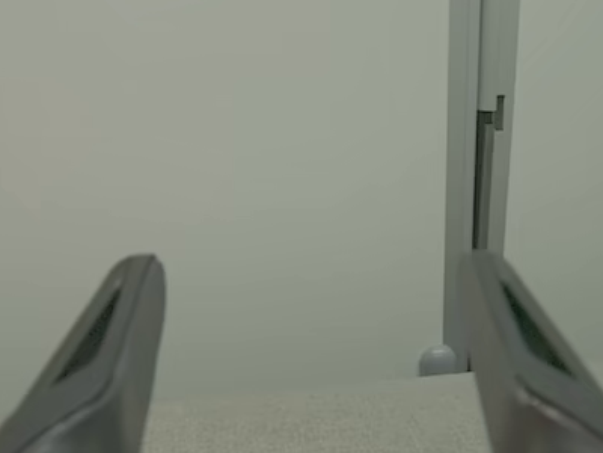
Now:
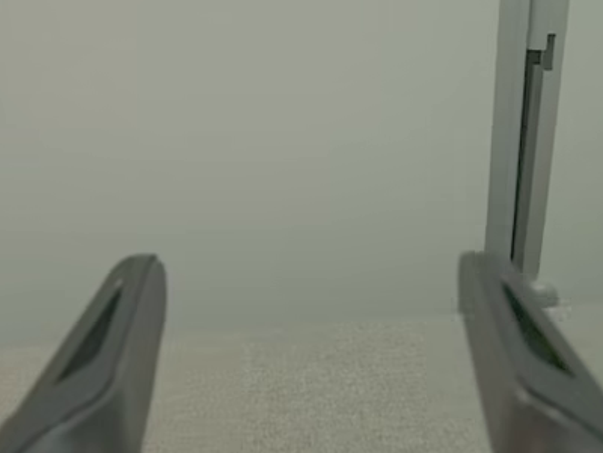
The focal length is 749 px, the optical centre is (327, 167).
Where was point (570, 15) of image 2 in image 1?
[518, 73]
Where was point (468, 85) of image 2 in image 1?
[421, 144]
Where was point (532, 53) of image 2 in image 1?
[483, 114]
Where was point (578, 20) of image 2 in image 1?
[526, 76]
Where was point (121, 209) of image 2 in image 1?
[76, 274]
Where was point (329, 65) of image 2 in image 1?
[283, 127]
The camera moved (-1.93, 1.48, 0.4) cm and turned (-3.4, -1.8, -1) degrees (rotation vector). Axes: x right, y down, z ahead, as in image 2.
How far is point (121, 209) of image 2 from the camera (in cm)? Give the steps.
Match in image 1: (76, 274)
Lens distortion: small
Corrected for the turn = (76, 274) rotated by (3.4, 1.8, 1) degrees = (102, 224)
Disparity in x = 102 - 121 = -19 px
Pixels from centre = 102 - 327 = -225 px
Depth = (focal length · move right - pixels from centre · move ahead) / disparity = (749 · (-1.93) - (-225) · 0.4) / (-19) = (-1445.57 - (-90)) / (-19) = -1355.57 / (-19) = 71.3 cm
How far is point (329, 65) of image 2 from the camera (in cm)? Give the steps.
Match in image 1: (283, 127)
Lens distortion: small
Corrected for the turn = (283, 127) rotated by (3.4, 1.8, 1) degrees = (308, 82)
Disparity in x = 308 - 329 = -21 px
Pixels from centre = 308 - 327 = -19 px
Depth = (focal length · move right - pixels from centre · move ahead) / disparity = (749 · (-1.93) - (-19) · 0.4) / (-21) = (-1445.57 - (-7.6)) / (-21) = -1437.97 / (-21) = 68.5 cm
